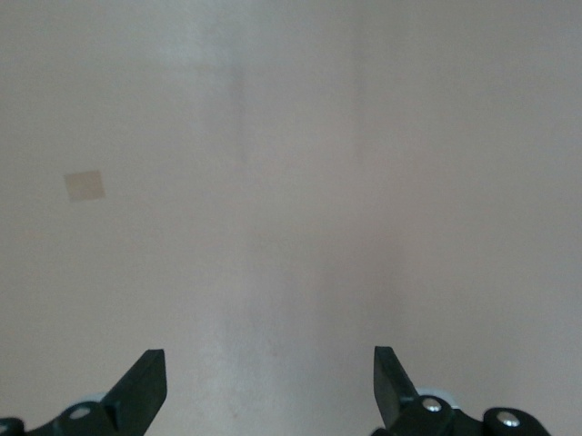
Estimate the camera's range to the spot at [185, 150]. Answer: 29.5 cm
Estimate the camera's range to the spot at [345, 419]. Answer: 34.9 cm
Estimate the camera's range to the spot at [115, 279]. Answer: 30.8 cm
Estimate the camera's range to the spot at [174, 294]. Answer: 31.5 cm
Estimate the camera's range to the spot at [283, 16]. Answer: 28.5 cm
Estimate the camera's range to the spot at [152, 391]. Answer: 13.6 cm
